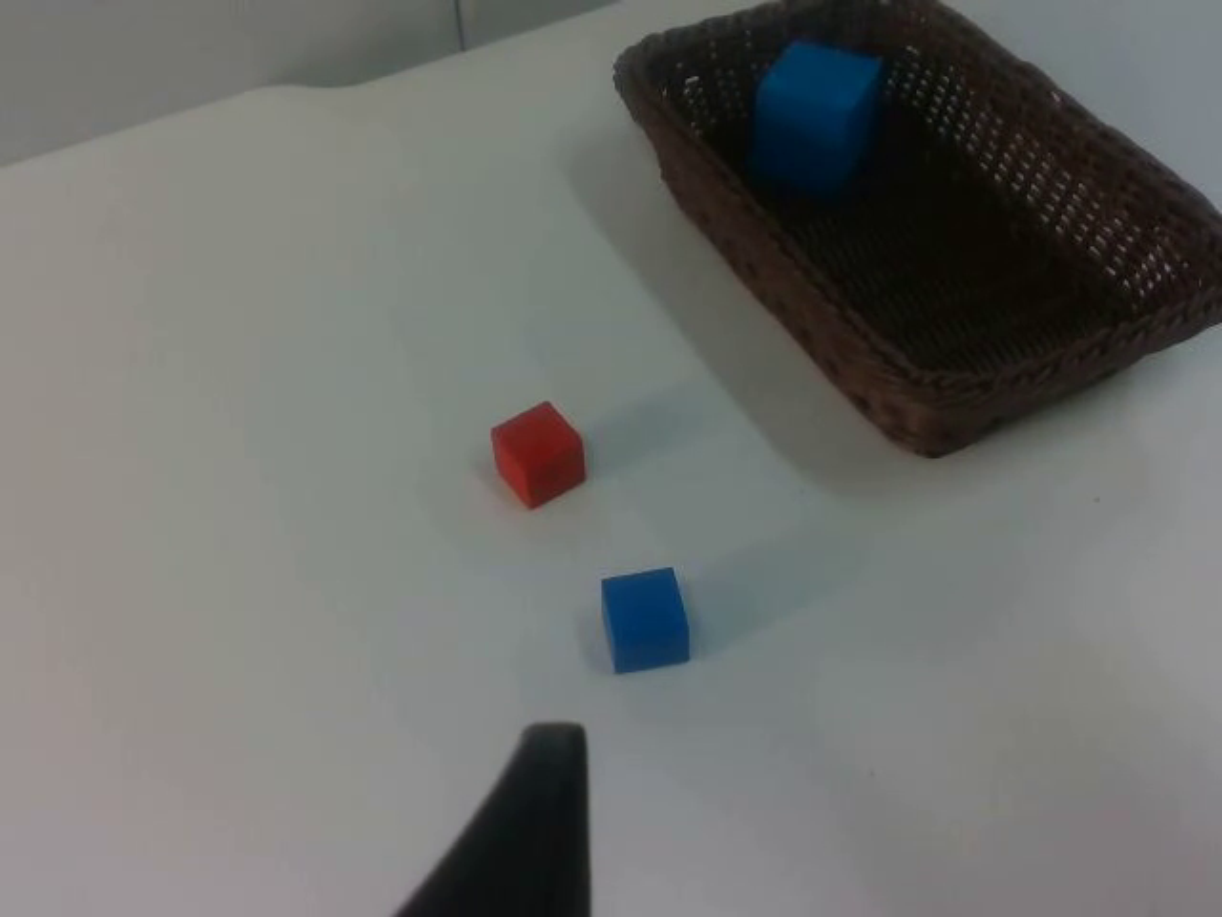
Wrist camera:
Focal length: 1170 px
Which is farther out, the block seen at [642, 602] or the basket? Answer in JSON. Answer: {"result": "basket"}
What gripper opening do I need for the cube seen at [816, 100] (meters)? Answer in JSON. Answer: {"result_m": 0.059}
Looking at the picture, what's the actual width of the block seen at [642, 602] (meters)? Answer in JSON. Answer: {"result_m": 0.029}
